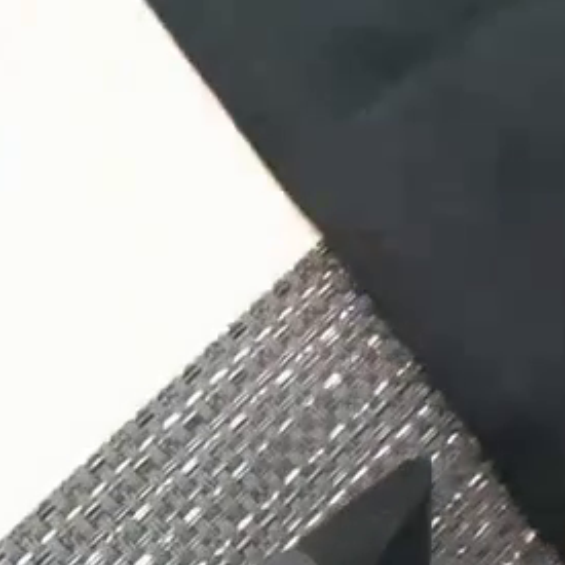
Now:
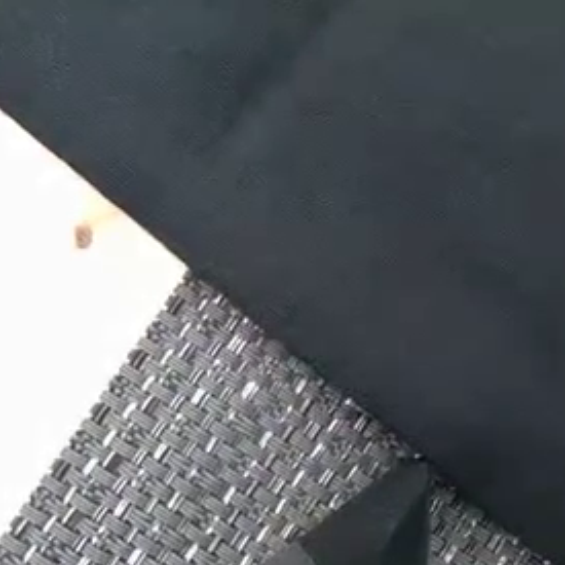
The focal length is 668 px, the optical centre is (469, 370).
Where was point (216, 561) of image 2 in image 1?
out of view
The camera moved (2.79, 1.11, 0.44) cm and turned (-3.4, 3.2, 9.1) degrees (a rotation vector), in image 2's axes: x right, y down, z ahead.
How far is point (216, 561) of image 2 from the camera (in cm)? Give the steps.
Same point in image 1: out of view, so can't triangulate
Depth ≈ 10.9 cm
